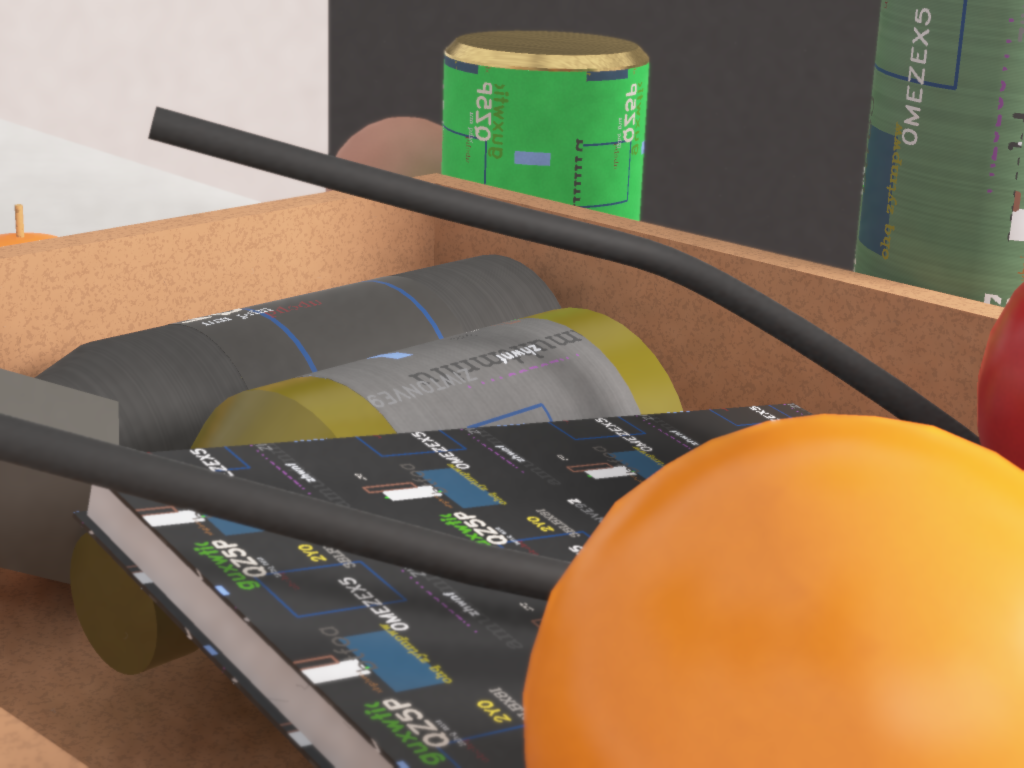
### How far from the camera would you say the spot at 724,147 is in centimetres? Roughly is fine.
281

### How far into the scene is the spot at 768,431, counting from the camera in centimetres? Roughly is fine.
20

### Which has the lower depth value, the spot at 616,715 or the spot at 171,713?
spot at 616,715

### How far is the spot at 724,147 from the spot at 171,713 in centimetres? Roughly is fine.
252

### camera to the spot at 610,433 distance pls
(Unit: centimetres) Roughly is fine.
38

### camera to the spot at 517,385 distance pls
(Unit: centimetres) Roughly is fine.
39

